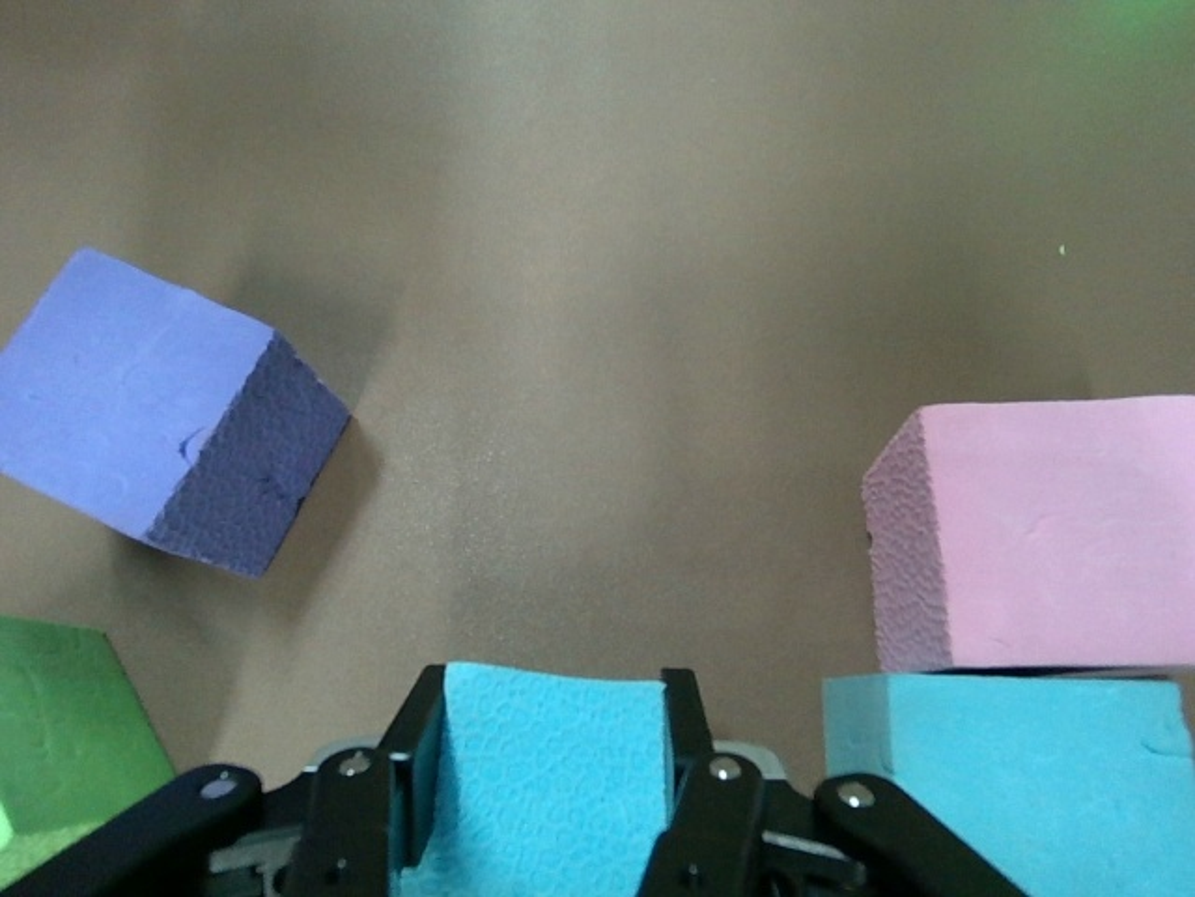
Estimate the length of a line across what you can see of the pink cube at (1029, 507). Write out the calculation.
Physical size ≈ 5.9 cm
Edge pixels: (1028, 402), (1032, 666)
Size in pixels = √((1032 − 1028)² + (666 − 402)²) = 264 px
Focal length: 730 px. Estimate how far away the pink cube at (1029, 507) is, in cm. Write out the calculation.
Distance = focal length × physical size ÷ size in pixels = 730 × 5.9 ÷ 264 = 16.3 cm
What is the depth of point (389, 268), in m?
0.248
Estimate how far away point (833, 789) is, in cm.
11.0
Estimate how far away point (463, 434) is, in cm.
22.9
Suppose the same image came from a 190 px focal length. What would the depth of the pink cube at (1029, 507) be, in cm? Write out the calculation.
Distance = focal length × physical size ÷ size in pixels = 190 × 5.9 ÷ 264 = 4.2 cm
